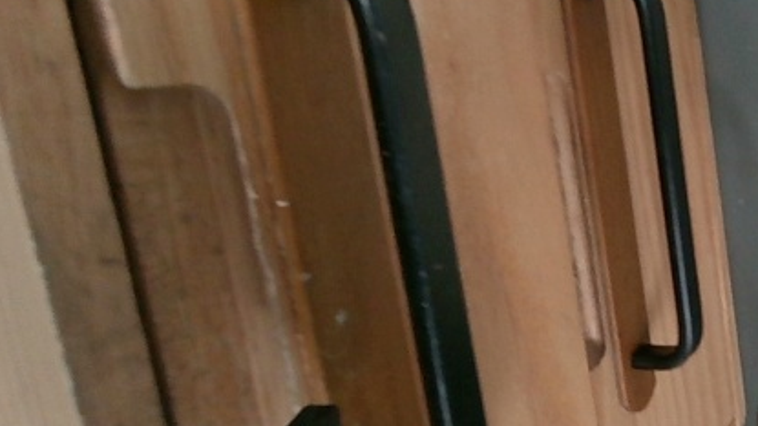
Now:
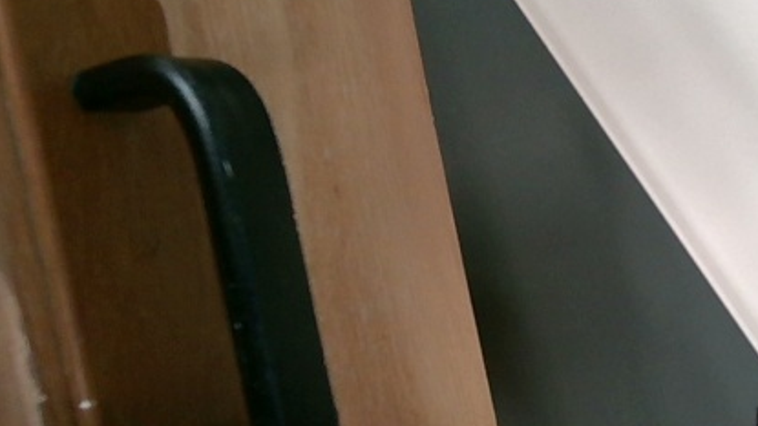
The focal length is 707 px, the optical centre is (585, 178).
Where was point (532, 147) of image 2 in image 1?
out of view
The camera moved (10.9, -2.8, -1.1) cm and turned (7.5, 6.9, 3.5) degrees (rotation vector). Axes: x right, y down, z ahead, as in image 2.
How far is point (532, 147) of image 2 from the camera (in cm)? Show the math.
Same point in image 1: out of view, so can't triangulate
Depth by eye ≈ 39.8 cm
